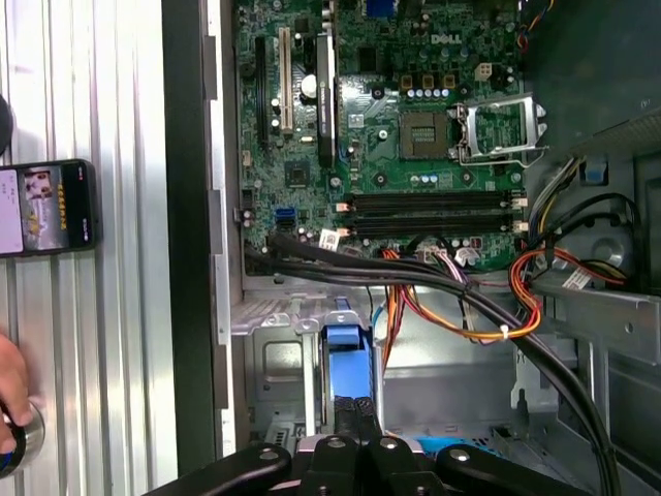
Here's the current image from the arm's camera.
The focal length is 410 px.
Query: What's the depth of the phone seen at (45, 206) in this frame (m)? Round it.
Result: 0.35
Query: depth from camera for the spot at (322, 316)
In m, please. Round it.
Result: 0.22
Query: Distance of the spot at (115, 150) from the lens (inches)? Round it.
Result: 14
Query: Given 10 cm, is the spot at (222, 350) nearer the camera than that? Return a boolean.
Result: False
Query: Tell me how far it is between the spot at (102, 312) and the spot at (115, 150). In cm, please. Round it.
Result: 15
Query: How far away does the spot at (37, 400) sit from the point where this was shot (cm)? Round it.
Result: 37
